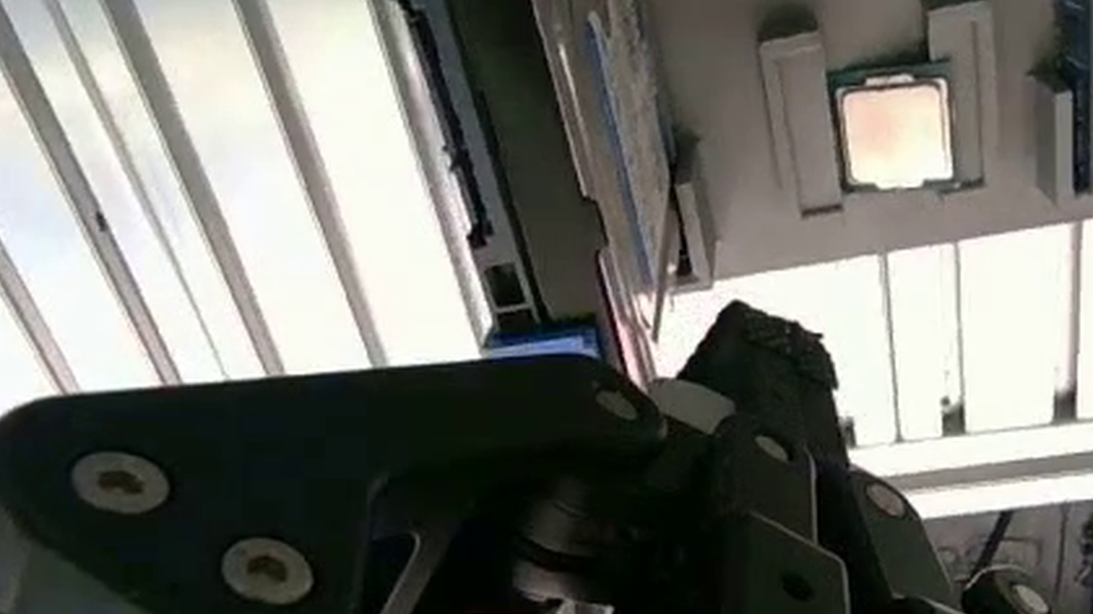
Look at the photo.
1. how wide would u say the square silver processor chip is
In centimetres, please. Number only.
3.1
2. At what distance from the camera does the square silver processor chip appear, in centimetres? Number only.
30.1
